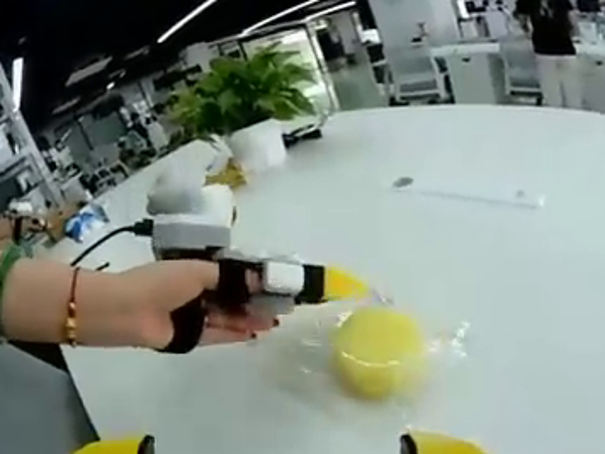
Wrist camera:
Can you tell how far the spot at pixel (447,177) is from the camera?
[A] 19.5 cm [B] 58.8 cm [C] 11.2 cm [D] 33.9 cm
B
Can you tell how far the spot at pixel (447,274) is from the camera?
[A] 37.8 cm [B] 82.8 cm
A
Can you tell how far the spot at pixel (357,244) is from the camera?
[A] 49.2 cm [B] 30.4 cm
A
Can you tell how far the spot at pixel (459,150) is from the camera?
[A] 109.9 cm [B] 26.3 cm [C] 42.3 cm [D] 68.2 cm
D
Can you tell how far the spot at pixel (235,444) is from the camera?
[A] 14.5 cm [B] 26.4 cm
B
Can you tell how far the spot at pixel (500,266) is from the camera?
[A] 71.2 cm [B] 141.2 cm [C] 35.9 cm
C
